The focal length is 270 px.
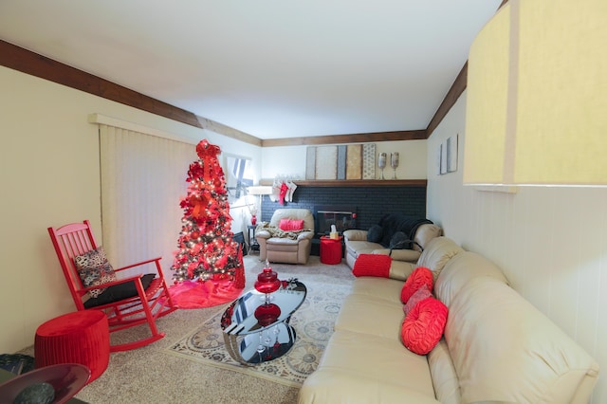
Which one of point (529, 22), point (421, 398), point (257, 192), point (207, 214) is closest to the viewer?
point (529, 22)

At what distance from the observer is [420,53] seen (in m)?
2.24

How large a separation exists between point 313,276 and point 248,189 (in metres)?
2.33

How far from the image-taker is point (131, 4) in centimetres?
167

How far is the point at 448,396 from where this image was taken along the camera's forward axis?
1181 mm

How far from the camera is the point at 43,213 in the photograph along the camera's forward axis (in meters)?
2.39

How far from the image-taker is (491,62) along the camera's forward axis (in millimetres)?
422

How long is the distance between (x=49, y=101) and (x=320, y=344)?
10.5ft

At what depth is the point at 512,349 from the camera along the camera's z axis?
97 centimetres

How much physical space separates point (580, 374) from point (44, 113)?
12.2 feet

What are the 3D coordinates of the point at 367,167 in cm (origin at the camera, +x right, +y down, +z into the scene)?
(126, -68, 537)

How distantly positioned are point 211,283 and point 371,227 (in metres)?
2.87

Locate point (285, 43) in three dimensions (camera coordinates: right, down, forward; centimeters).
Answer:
(-13, -122, 209)

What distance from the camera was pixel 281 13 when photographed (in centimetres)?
174

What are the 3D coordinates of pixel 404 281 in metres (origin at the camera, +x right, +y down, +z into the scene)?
(1.01, 0.79, 2.72)

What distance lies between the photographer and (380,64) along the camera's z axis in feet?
8.02

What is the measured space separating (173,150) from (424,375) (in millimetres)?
3689

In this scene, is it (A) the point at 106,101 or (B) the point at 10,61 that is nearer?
(B) the point at 10,61

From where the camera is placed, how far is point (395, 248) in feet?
12.7

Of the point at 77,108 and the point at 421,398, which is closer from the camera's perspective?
the point at 421,398

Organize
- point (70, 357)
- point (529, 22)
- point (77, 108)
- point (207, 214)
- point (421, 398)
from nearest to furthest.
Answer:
point (529, 22) < point (421, 398) < point (70, 357) < point (77, 108) < point (207, 214)

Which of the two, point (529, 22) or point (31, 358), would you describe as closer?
point (529, 22)

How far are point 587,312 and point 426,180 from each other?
420cm
